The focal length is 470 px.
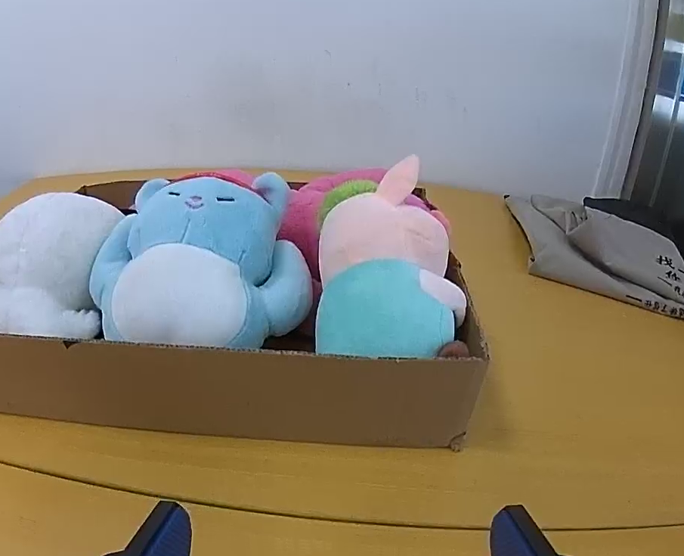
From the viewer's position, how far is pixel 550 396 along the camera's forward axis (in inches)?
14.84

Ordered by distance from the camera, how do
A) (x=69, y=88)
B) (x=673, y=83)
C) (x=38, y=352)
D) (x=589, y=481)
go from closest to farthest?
(x=38, y=352) < (x=589, y=481) < (x=673, y=83) < (x=69, y=88)

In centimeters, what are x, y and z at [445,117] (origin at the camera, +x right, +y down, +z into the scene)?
(20.6, -33.5, 89.9)

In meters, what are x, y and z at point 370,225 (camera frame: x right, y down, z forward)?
(0.020, -0.038, 0.332)

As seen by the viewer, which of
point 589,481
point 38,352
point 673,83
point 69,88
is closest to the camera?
point 38,352

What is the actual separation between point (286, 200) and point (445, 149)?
62.6 centimetres

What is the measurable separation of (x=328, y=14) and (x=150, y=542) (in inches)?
36.75

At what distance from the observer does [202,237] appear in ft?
1.063

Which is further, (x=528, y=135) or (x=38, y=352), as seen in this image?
(x=528, y=135)

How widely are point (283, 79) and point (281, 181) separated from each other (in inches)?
23.17

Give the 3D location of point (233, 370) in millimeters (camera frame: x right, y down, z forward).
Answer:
(-65, 54, 269)

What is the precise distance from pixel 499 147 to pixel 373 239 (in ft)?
2.340

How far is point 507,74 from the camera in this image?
84.5 centimetres

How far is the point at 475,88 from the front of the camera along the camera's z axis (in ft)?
2.841

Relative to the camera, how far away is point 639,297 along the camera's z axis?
564 mm

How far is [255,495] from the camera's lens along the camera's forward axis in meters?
0.264

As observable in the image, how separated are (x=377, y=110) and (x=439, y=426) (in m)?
0.748

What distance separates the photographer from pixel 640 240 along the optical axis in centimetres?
66.2

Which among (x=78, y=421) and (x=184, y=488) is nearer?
(x=184, y=488)

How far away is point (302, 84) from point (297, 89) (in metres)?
0.015

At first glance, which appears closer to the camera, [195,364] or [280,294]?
[195,364]

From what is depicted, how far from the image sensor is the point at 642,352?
1.513 ft

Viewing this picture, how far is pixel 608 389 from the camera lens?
39.2 centimetres
